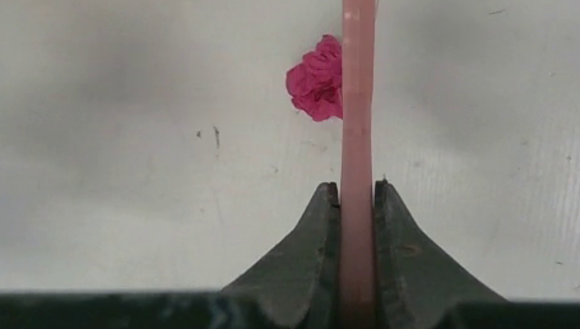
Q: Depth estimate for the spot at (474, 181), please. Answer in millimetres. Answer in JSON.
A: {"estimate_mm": 368}
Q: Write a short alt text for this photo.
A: A gripper's dark jaws and a long pink strip above a pale, marked surface with a crumpled magenta scrap on it.
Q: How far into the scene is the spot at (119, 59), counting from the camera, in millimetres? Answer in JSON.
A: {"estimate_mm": 477}
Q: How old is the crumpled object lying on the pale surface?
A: The photo can't show how old it is.
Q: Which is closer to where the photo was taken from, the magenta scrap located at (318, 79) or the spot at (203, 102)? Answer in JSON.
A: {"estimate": "magenta scrap located at (318, 79)"}
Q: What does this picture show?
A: It shows a view over a gripper with dark jaws and a pinkish strip running up the middle, partly covering a crumpled bright pink object on a whitish surface with a few dark marks.
